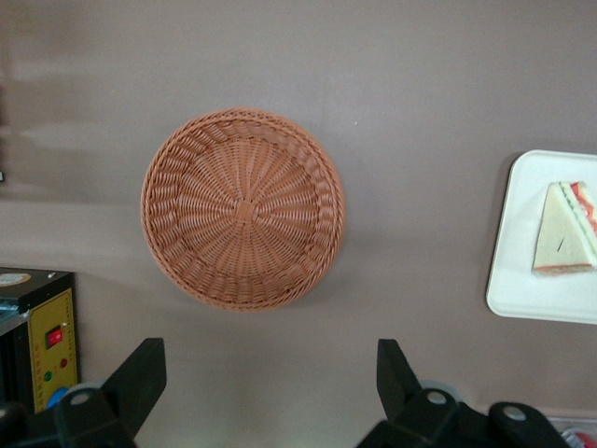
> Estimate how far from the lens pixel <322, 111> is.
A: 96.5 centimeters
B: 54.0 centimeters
B
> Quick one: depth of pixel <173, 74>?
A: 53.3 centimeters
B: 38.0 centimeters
A
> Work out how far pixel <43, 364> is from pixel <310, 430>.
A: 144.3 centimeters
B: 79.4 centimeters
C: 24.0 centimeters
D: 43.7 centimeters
D
